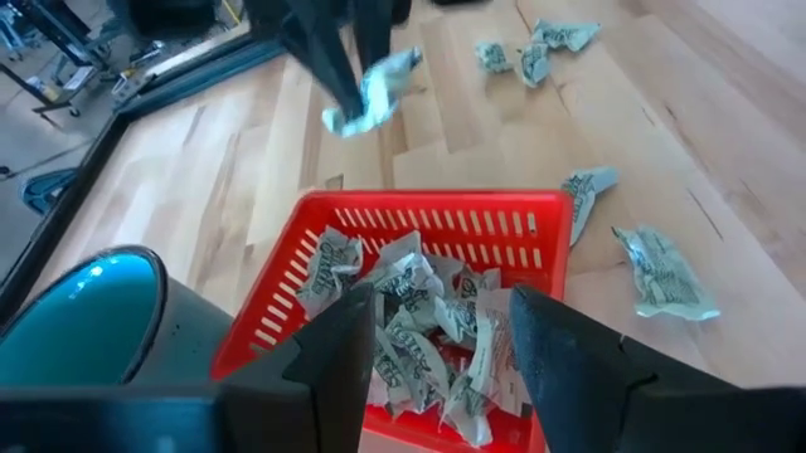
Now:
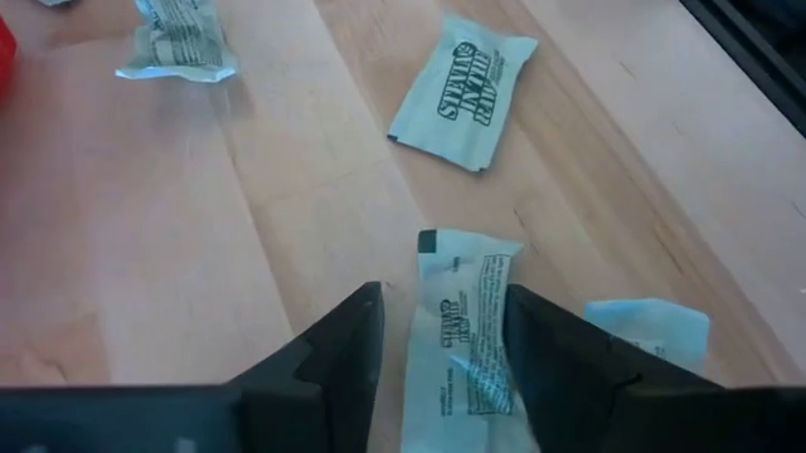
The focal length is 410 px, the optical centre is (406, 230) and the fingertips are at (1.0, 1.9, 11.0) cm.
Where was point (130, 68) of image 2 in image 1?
[641, 306]
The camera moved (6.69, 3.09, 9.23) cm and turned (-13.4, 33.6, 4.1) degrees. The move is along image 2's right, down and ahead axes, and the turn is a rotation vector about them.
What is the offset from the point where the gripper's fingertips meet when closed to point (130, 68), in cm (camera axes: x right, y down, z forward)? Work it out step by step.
Match in image 1: (641, 306)
Lens distortion: small
With the camera's turn undone = (641, 306) rotated by (13.4, -33.6, -4.1) degrees = (378, 197)
Parallax in x = 378 - 130 = 248 px
Pixels from centre = 378 - 406 = -28 px
Depth = (focal length × move right - pixels from centre × move ahead) / parallax = (410 × 6.69 - (-28) × 9.23) / 248 = (2742.9 - (-258.44)) / 248 = 3001.34 / 248 = 12.1 cm
Right of the camera ≈ -8.3 cm
Down from the camera ≈ -4.9 cm
Offset = (right, down, depth) - fingertips = (-8.3, -4.9, 12.1) - (1.0, 1.9, 11.0) = (-9.3, -6.8, 1.1) cm
Between the fingers? no
